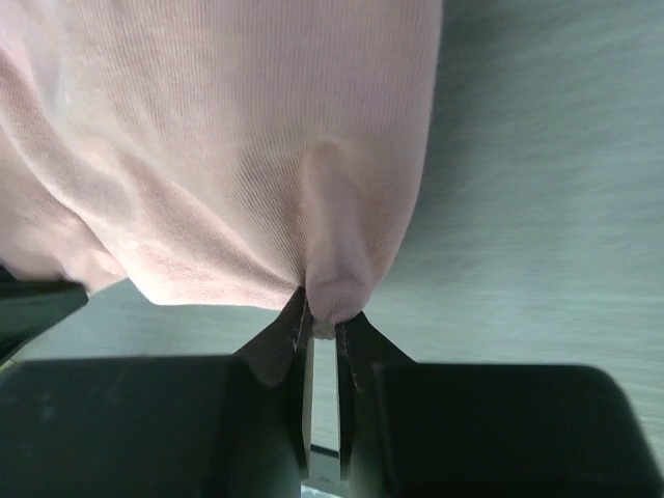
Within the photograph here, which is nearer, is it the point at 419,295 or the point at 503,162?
the point at 503,162

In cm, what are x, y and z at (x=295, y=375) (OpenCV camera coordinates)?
(-0.7, 2.4, 7.6)

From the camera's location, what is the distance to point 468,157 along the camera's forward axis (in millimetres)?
101

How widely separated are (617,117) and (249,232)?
0.320ft

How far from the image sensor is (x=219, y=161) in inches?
4.33

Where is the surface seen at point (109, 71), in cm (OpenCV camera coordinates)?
(-5.5, -4.3, 9.8)

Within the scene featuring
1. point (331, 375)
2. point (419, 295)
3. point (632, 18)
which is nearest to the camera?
point (632, 18)

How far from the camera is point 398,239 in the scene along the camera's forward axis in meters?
0.124

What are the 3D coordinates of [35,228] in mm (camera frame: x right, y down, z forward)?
(-115, -8, 155)

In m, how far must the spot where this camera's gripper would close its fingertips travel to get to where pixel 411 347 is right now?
0.048

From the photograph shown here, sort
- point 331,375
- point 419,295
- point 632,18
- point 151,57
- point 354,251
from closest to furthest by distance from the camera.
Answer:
point 632,18, point 151,57, point 354,251, point 419,295, point 331,375

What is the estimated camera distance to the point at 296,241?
0.124 meters

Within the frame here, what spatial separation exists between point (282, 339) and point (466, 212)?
0.199 ft

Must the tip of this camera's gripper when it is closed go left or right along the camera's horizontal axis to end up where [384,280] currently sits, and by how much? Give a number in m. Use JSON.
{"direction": "right", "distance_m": 0.021}

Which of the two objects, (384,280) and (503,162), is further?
(384,280)

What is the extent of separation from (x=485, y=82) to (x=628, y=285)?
72mm

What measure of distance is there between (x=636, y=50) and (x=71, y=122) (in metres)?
0.133

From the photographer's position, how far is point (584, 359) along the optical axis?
13.9 centimetres

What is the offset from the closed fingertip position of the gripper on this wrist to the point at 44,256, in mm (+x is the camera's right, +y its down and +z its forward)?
(-112, -15, 11)

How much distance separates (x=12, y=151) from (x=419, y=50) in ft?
0.471

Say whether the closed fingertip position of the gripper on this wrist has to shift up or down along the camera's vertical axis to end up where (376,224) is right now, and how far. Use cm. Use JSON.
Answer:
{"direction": "up", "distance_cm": 2.5}

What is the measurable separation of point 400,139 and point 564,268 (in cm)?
6.0

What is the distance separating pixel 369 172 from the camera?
110 mm

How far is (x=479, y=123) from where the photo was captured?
94 mm

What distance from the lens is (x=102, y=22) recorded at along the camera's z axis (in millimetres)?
90

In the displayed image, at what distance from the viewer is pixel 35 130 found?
0.125 meters

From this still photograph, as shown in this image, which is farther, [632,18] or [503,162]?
[503,162]
